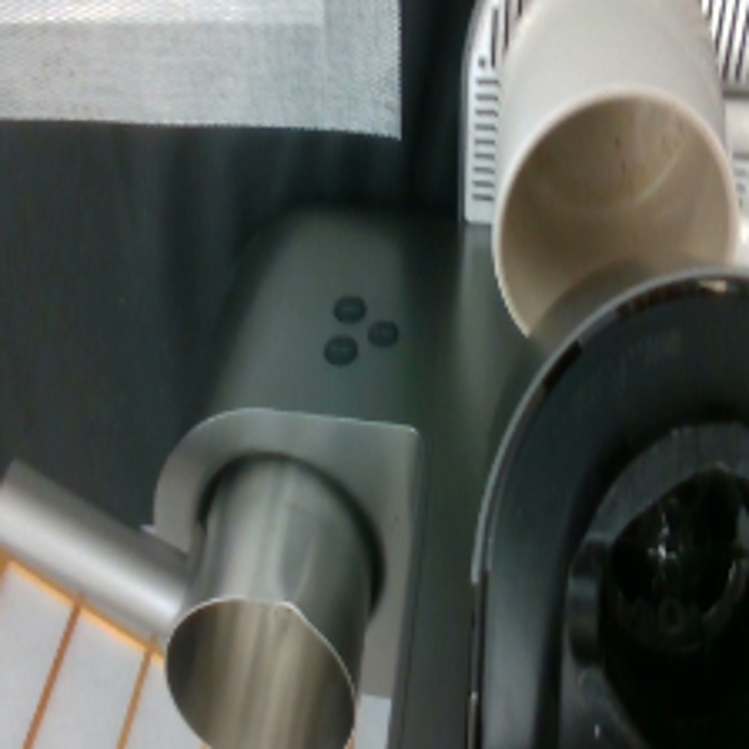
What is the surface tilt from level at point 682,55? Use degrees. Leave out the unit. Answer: 87
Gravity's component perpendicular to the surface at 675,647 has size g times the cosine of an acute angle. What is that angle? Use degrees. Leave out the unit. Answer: 72
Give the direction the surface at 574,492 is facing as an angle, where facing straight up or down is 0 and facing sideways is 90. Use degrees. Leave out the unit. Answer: 36
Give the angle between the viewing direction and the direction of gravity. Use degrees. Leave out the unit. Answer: 41
